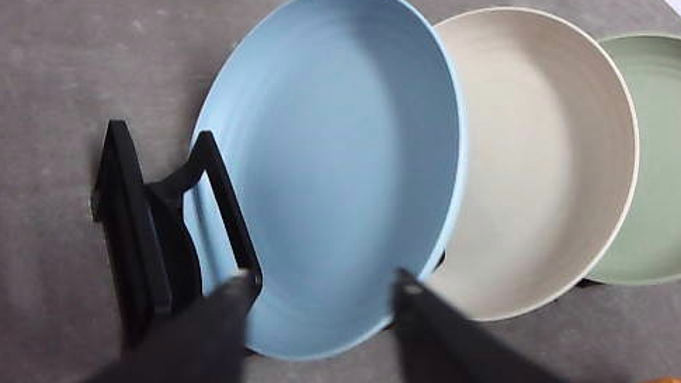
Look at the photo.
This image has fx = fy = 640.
Ignoring left-right and up-down, how far ahead of the fingers along the approach axis is the blue plate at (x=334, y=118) in inches? Reply in plain English.

The approach-axis offset between the TCP and the blue plate is 9.5 inches.

How far must I translate sideways so my jaws align with the blue plate in inches? Reply in plain English.

Measured left/right from the fingertips, the blue plate sits 0.3 inches right.

